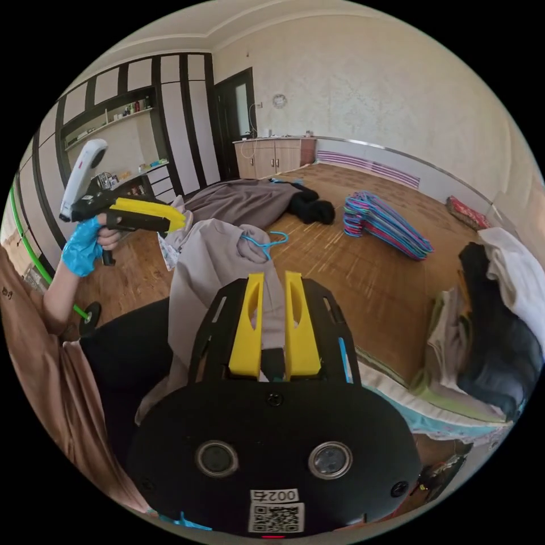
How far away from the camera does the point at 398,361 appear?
262 millimetres

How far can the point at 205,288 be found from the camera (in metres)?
0.375

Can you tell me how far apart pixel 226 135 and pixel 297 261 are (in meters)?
3.736

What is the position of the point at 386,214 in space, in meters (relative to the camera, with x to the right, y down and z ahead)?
(0.411, -0.217, 0.475)

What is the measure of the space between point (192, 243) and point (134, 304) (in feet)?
4.255

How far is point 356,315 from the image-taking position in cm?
35.4

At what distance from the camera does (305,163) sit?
1.820 m

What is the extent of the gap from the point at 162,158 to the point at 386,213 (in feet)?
12.315

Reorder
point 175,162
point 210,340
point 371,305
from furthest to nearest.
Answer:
1. point 175,162
2. point 371,305
3. point 210,340

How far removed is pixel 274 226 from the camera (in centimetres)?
64.0

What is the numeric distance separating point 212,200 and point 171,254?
387 millimetres

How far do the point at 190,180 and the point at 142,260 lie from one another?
2116mm

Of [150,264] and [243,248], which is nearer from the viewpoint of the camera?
[243,248]

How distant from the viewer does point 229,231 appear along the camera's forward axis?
506mm

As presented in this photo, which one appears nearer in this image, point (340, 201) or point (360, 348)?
point (360, 348)

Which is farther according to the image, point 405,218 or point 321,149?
point 321,149

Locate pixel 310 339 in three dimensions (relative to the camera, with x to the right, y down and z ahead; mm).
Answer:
(17, 31, 70)

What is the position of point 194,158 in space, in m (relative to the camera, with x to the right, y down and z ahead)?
(-1.650, -2.355, 2.495)

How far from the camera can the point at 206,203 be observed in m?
0.773

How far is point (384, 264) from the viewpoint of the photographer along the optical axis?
18.66 inches

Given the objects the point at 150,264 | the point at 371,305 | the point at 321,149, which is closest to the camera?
the point at 371,305

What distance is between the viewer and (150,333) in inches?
10.48

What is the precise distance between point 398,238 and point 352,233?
186 mm
